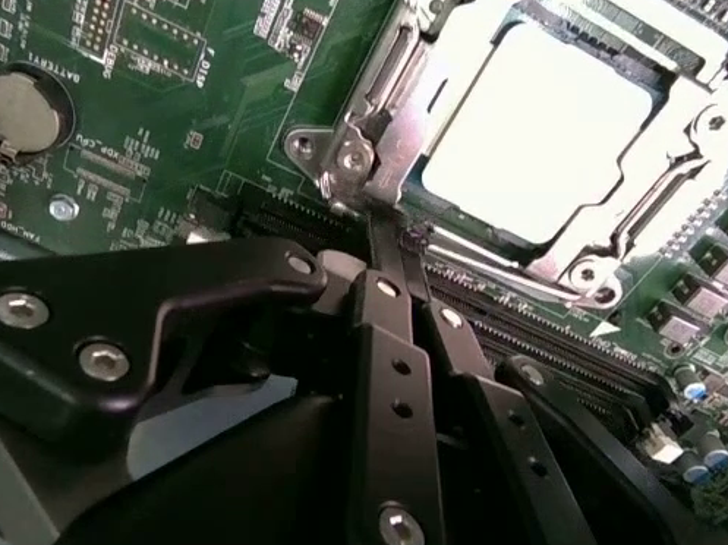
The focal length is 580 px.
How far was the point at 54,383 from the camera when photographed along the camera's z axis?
63 millimetres

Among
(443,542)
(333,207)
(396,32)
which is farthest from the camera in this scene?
(333,207)

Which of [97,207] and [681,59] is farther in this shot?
[97,207]

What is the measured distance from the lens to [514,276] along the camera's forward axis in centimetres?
16.0

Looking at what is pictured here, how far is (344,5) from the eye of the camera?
130mm

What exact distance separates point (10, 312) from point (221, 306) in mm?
31

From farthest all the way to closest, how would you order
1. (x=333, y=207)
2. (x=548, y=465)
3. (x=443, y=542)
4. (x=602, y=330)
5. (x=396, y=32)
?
(x=602, y=330)
(x=333, y=207)
(x=396, y=32)
(x=548, y=465)
(x=443, y=542)

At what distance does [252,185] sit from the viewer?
0.501ft

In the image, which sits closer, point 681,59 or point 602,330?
point 681,59

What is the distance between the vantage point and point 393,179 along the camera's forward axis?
0.470 ft

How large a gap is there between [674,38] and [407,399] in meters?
0.10

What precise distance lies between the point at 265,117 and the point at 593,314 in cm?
10.8

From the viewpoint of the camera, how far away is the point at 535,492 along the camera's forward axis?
0.08m

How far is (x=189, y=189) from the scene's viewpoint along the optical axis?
0.15 meters

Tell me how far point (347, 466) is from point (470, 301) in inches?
4.02

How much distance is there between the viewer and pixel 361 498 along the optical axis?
0.07 metres

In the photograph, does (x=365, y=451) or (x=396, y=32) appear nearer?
(x=365, y=451)

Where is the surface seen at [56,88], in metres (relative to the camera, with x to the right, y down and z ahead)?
(-0.075, -0.045, 0.139)

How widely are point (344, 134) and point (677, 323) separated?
10.6cm

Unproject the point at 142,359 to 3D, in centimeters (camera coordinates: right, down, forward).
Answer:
(-2.8, 1.1, 7.2)

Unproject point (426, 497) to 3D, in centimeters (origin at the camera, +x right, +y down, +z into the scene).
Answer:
(0.8, 2.7, 6.9)

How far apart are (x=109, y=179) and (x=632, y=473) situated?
139 mm

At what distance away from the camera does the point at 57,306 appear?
73mm
